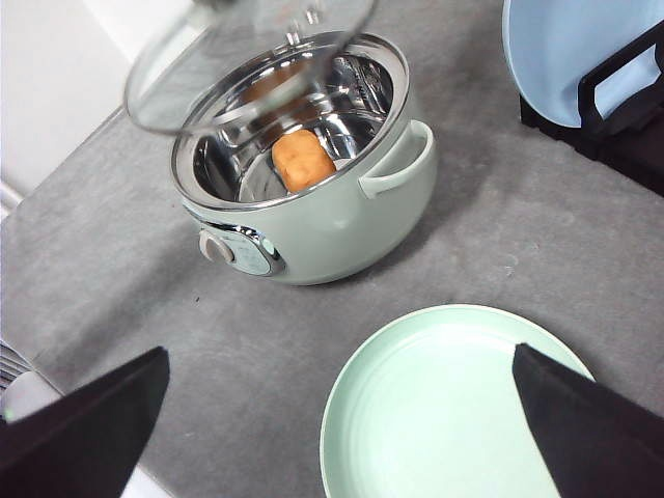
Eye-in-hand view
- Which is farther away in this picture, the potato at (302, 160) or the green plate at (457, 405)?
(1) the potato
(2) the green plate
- 1
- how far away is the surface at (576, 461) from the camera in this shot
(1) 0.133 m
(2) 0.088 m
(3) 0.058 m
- 2
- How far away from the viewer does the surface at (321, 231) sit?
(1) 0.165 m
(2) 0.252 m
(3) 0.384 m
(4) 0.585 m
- 3
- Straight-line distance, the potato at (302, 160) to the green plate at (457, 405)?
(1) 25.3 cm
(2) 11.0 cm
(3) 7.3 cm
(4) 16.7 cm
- 1
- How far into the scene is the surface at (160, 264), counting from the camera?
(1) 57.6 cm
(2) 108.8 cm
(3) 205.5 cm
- 1
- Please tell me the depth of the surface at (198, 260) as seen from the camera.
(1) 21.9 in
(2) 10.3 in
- 1
